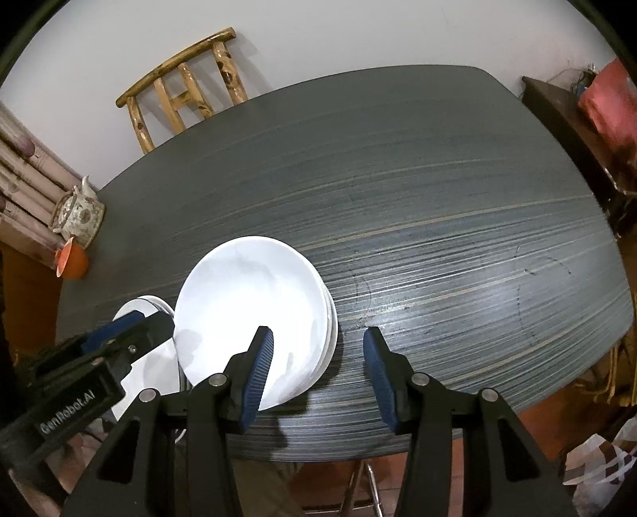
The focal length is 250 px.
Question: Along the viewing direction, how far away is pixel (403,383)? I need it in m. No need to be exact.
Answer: Around 0.07m

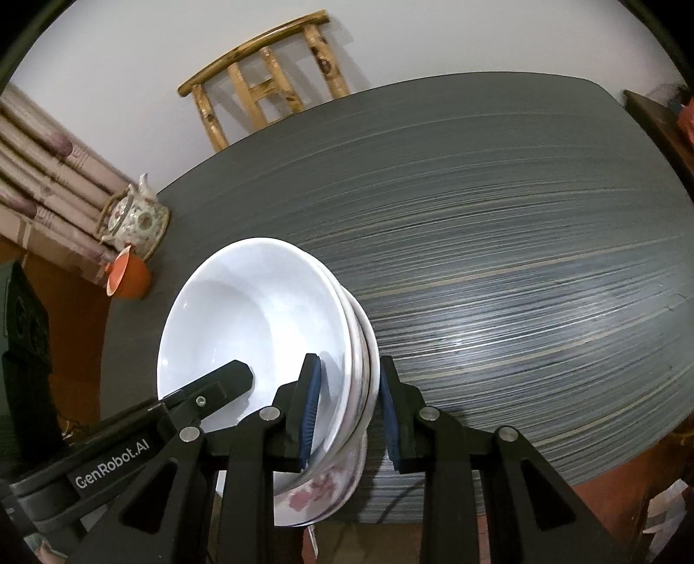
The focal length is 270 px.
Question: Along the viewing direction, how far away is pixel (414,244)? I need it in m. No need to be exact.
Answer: Around 0.22m

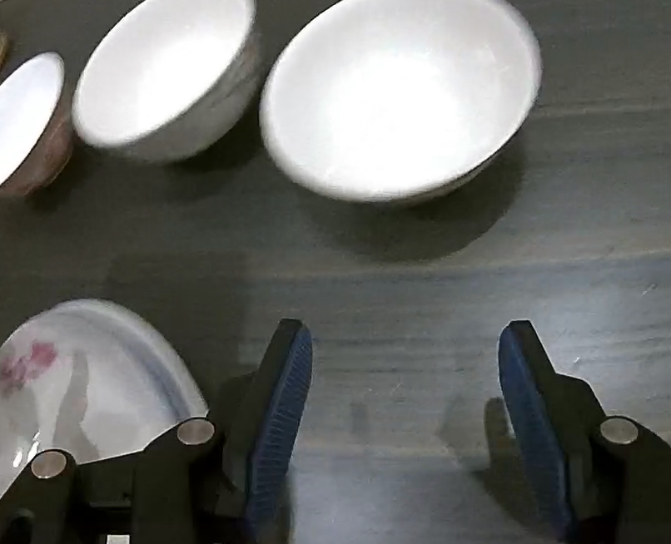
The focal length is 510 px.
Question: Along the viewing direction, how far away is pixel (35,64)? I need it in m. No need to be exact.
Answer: Around 0.29m

